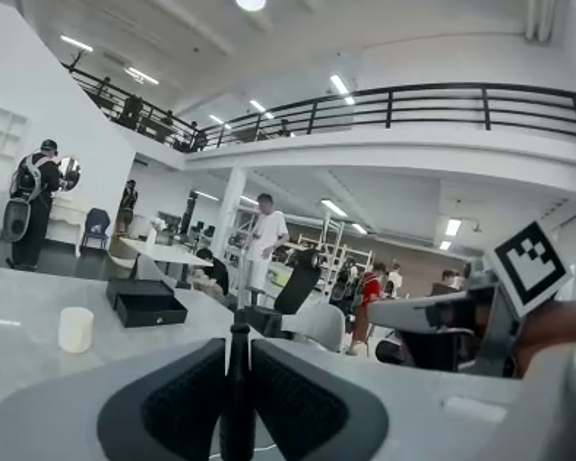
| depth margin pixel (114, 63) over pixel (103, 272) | 248cm. |
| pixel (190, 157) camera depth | 540cm. |
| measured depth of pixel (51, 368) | 26cm. |
